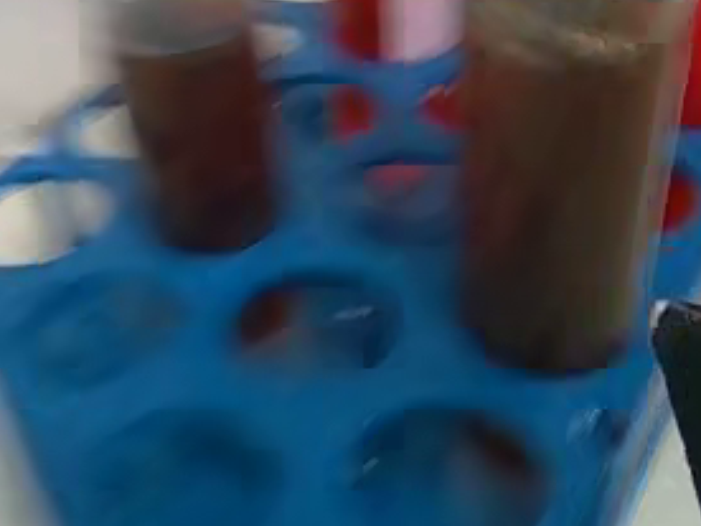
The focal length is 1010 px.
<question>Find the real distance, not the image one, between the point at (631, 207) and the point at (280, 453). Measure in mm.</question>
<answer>55</answer>
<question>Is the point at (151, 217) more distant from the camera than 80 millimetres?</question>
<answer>yes</answer>
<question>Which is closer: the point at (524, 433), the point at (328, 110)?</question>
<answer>point at (524, 433)</answer>
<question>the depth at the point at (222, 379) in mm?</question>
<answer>145</answer>
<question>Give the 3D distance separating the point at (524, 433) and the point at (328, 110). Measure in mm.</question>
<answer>88</answer>
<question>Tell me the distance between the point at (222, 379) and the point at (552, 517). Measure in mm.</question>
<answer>49</answer>
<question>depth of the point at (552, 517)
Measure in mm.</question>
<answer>128</answer>
